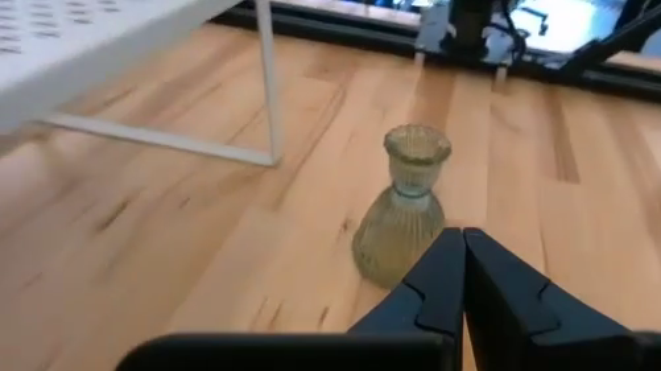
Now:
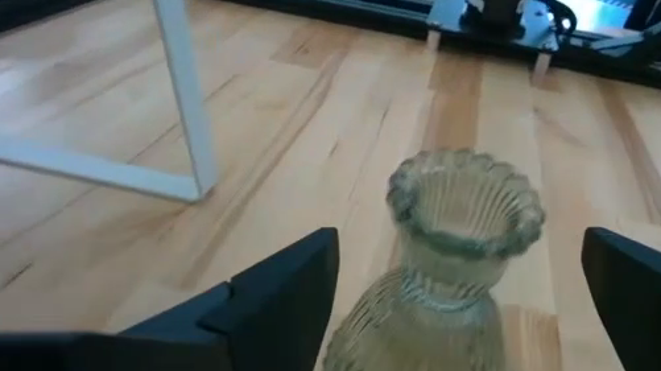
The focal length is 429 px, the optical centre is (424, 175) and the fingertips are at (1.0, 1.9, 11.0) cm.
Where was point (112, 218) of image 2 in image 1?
[225, 175]
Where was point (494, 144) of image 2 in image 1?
[457, 132]
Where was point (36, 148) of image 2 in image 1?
[169, 136]
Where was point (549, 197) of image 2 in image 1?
[490, 165]
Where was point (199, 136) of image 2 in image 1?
[277, 127]
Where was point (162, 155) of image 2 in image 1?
[247, 138]
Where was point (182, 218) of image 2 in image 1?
[265, 175]
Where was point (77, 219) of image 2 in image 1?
[205, 176]
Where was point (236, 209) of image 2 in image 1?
[295, 171]
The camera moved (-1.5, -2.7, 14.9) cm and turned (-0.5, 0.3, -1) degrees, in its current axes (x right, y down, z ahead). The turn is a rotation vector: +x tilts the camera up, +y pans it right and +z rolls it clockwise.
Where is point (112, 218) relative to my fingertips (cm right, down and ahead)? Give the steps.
Match in image 1: (225, 175)
Lens distortion: small
With the camera's turn undone = (225, 175) rotated by (0.5, -0.3, 1) degrees = (222, 168)
Parallax in x = 222 − 112 = 110 px
Pixels from centre = 222 − 424 = -202 px
Depth = (focal length × move right − pixels from centre × move ahead) / parallax = (429 × (-1.5) − (-202) × 14.9) / 110 = (-643.5 − (-3009.8)) / 110 = 2366.3 / 110 = 21.5 cm
Right of the camera ≈ -15.9 cm
Down from the camera ≈ 2.2 cm
From the fingertips = (right, down, depth) − fingertips = (-15.9, 2.2, 21.5) − (1.0, 1.9, 11.0) = (-16.9, 0.3, 10.5) cm
Between the fingers? no
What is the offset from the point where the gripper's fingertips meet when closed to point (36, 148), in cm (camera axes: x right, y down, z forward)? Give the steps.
Match in image 1: (169, 136)
Lens distortion: small
With the camera's turn undone = (169, 136) rotated by (0.5, -0.3, 1) degrees = (166, 128)
Parallax in x = 166 − 36 = 130 px
Pixels from centre = 166 − 424 = -258 px
Depth = (focal length × move right − pixels from centre × move ahead) / parallax = (429 × (-1.5) − (-258) × 14.9) / 130 = (-643.5 − (-3844.2)) / 130 = 3200.7 / 130 = 24.6 cm
Right of the camera ≈ -22.6 cm
Down from the camera ≈ -1.6 cm
From the fingertips = (right, down, depth) − fingertips = (-22.6, -1.6, 24.6) − (1.0, 1.9, 11.0) = (-23.6, -3.5, 13.6) cm
Between the fingers? no
